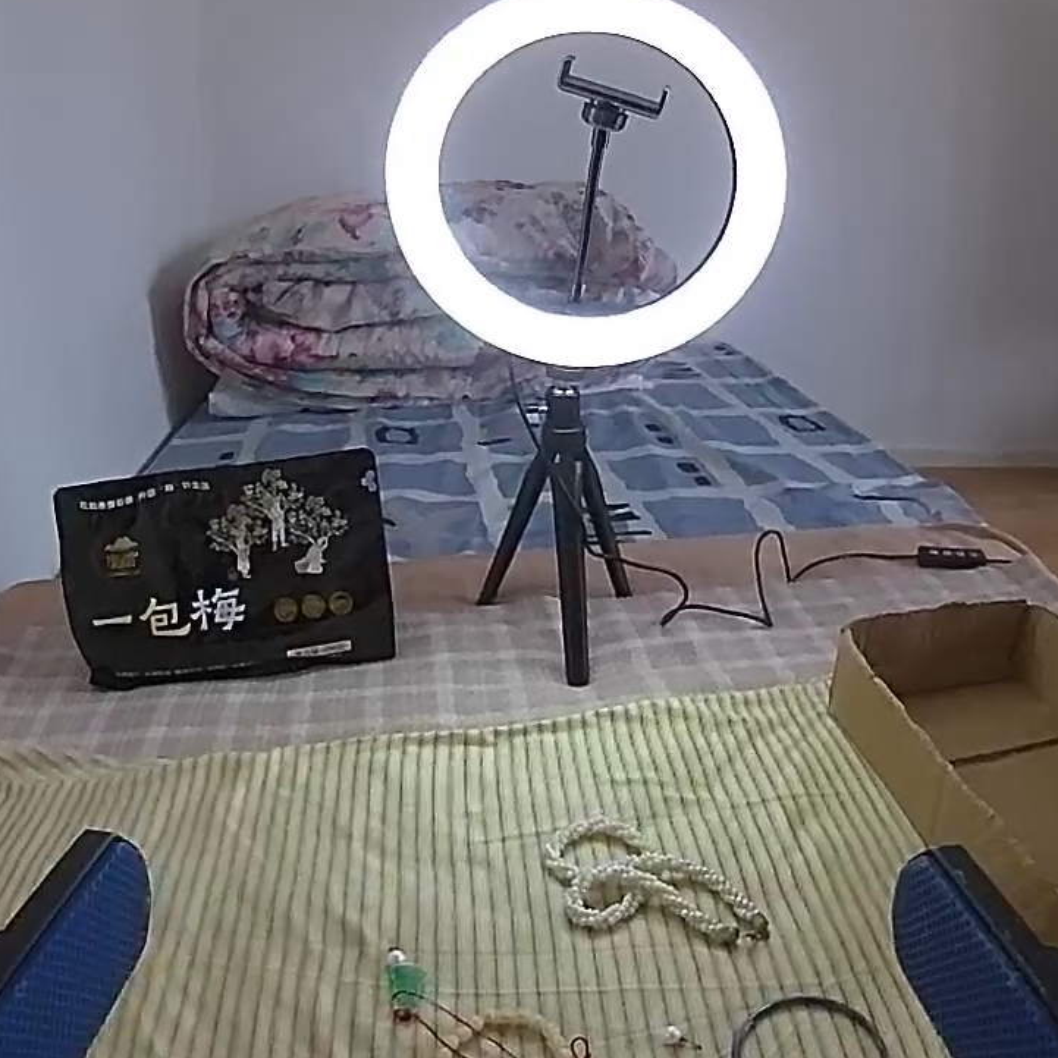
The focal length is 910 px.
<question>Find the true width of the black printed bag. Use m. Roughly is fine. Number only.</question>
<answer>0.15</answer>
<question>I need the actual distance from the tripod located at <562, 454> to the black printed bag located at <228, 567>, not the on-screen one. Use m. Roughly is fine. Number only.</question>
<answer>0.25</answer>
